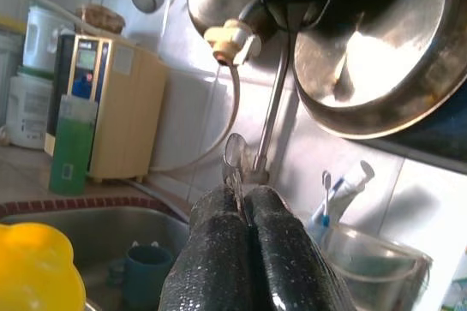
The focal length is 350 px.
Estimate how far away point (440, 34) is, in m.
0.397
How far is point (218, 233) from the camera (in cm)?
6.8
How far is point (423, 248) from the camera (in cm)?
50.0
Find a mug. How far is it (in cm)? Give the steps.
Location: (140, 273)
Opposite edges: (127, 303), (148, 245)
Size in pixels = √((148 − 127)² + (303 − 245)²) = 62 px
Physical size ≈ 10.7 cm
Depth = focal length × physical size ÷ size in pixels = 350 × 10.7 ÷ 62 = 60.4 cm
